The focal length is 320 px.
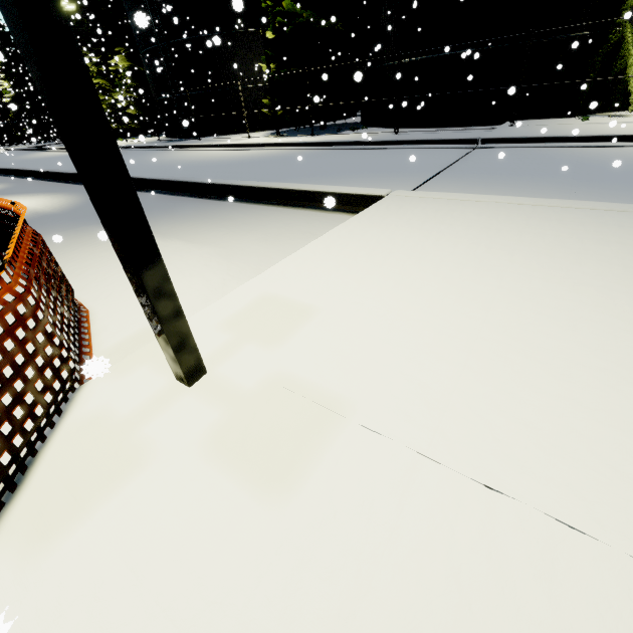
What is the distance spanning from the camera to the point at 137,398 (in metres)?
2.40

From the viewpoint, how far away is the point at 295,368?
2504 millimetres

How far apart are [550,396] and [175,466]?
237 centimetres

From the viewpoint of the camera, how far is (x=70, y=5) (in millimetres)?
26358

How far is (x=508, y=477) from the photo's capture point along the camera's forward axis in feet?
5.48

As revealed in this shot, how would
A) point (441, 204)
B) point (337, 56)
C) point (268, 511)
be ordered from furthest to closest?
point (337, 56), point (441, 204), point (268, 511)

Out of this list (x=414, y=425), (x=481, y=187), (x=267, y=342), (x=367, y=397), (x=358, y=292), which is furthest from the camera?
(x=481, y=187)

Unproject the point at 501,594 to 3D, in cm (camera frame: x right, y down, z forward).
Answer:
(75, 112, 130)

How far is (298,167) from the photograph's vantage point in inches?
447

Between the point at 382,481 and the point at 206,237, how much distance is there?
5.94m

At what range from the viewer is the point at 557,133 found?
10671 millimetres

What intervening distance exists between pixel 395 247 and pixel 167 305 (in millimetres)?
3014

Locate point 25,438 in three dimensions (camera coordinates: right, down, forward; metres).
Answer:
(-1.77, 0.74, 1.96)

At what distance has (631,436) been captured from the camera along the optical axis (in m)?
1.78

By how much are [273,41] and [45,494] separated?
2922 centimetres

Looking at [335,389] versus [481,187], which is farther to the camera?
[481,187]

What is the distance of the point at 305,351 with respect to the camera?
2658 mm

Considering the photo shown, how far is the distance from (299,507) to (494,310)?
7.62 feet

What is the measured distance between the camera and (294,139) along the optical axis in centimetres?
1847

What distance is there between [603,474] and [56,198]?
15581 mm

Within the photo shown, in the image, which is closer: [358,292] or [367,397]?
[367,397]

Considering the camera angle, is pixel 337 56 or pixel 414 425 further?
pixel 337 56

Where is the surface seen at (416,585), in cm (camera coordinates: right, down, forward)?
(42, 113, 135)
